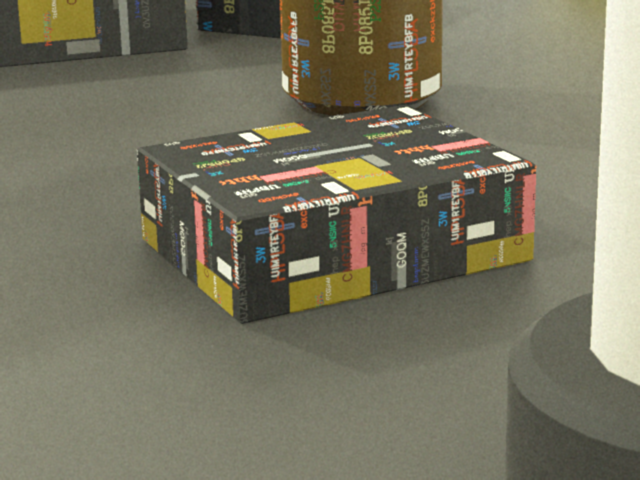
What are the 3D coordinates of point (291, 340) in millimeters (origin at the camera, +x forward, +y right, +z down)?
(377, -7, 25)

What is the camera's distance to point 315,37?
0.56m

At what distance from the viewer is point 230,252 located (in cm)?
38.3

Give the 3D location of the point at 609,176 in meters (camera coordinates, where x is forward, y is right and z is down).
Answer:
(0.268, 0.052, -0.011)

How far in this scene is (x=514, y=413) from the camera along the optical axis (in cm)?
28.4

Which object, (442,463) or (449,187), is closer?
(442,463)

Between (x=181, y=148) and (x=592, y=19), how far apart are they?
0.34m

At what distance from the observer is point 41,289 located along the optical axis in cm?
41.3

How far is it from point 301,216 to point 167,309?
0.149ft

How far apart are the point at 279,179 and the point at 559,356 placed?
14.0cm

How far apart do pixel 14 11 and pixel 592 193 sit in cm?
29.0

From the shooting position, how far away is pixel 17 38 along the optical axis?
2.139 ft

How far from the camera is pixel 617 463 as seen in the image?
259 millimetres

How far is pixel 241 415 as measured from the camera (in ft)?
1.11

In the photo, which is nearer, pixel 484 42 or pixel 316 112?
pixel 316 112

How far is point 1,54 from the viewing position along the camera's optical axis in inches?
25.67

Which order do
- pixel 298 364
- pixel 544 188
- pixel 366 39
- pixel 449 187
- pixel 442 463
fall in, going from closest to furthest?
pixel 442 463, pixel 298 364, pixel 449 187, pixel 544 188, pixel 366 39
